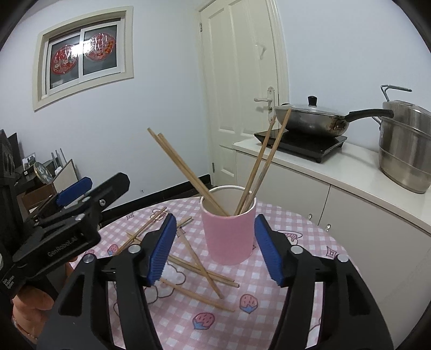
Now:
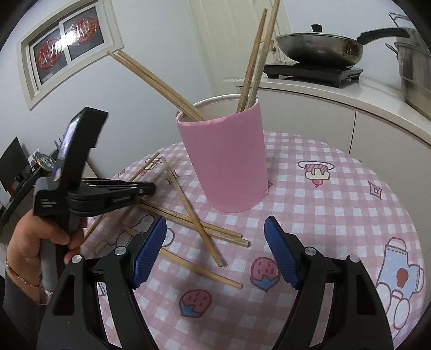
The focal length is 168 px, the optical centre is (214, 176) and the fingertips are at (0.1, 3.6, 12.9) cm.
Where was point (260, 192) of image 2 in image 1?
[247, 253]
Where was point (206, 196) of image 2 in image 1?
[208, 252]
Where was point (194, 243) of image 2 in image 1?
[201, 283]
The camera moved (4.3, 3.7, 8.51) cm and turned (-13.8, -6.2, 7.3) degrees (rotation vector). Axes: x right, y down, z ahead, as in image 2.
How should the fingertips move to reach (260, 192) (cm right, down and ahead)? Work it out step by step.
Same point in image 1: (247, 253)
Lens distortion: too large to triangulate
Estimated depth ≈ 17.7 cm
Right of the camera ≈ 5.0 cm
Down from the camera ≈ 1.8 cm
Offset = (right, down, depth) - fingertips = (5.0, 1.8, 17.7) - (0.1, 3.6, 12.9) = (4.9, -1.8, 4.8) cm
Between the fingers? no
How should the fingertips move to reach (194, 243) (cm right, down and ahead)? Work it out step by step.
Same point in image 1: (201, 283)
Lens distortion: large, but it has little effect on this depth
With the camera's turn undone = (201, 283) rotated by (13.8, 6.2, -7.3) degrees = (229, 233)
Shift in x = 229 - 194 = 35 px
Pixels from centre = 229 - 214 = 15 px
Depth = (focal length * move right - pixels from centre * move ahead) / shift = (168 * 4.3 - 15 * 8.51) / 35 = (722.4 - 127.65) / 35 = 594.75 / 35 = 17.0 cm
Right of the camera ≈ -2.2 cm
Down from the camera ≈ 7.3 cm
Offset = (right, down, depth) - fingertips = (-2.2, 7.3, 17.0) - (0.1, 3.6, 12.9) = (-2.3, 3.7, 4.1) cm
Between the fingers? no
